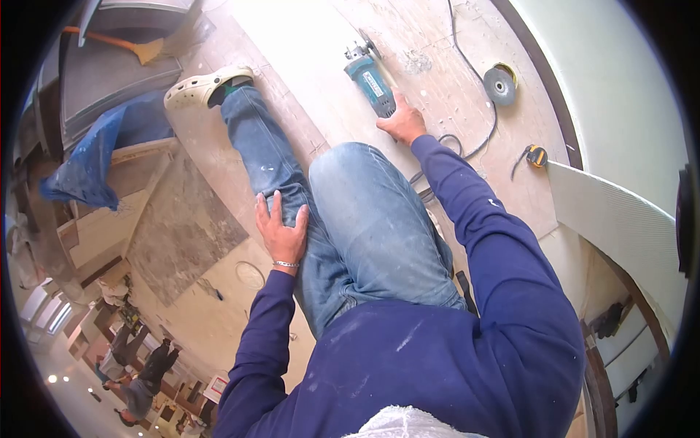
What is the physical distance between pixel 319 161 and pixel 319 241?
176 millimetres

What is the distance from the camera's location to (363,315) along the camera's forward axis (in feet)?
0.976

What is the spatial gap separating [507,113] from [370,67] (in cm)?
38.4

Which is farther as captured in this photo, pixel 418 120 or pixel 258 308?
pixel 418 120

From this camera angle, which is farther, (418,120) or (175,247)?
(175,247)

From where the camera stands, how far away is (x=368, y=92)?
44.7 centimetres

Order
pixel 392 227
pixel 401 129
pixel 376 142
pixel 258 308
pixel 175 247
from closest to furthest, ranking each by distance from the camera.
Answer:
pixel 392 227, pixel 258 308, pixel 401 129, pixel 376 142, pixel 175 247

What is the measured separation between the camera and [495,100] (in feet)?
1.394

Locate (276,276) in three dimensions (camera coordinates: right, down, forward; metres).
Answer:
(-0.145, 0.106, 0.407)

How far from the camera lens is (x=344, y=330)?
0.277 meters

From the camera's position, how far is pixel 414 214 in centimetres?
33.9

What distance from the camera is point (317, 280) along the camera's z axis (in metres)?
0.433

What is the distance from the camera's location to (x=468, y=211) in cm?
32.9

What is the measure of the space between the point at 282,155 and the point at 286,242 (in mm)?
209

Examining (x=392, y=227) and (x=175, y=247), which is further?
(x=175, y=247)

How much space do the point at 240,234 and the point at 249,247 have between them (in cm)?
6.4

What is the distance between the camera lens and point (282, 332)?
1.197ft

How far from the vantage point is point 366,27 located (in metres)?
0.423

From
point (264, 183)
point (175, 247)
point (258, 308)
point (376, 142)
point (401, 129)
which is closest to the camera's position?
point (258, 308)

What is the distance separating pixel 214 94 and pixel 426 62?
568 mm

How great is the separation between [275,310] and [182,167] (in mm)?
733

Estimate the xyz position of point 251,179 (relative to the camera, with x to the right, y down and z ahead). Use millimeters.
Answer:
(-243, -99, 504)

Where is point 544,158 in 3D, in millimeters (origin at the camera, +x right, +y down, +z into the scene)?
(550, -176, 448)
